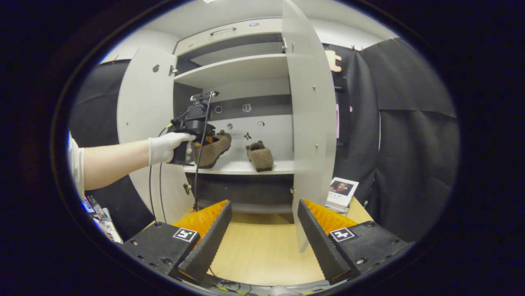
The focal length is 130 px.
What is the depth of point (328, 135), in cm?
15.7
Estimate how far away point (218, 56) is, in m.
0.486
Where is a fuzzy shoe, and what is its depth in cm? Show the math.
Pixel: (259, 154)
Endpoints: (250, 160), (271, 153)
Span in pixels = √((271 - 250)² + (160 - 153)²) = 22 px
Real span ≈ 7.5 cm
Depth = focal length · real span / span in pixels = 130 · 7.5 / 22 = 44.3 cm
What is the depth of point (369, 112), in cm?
72.6
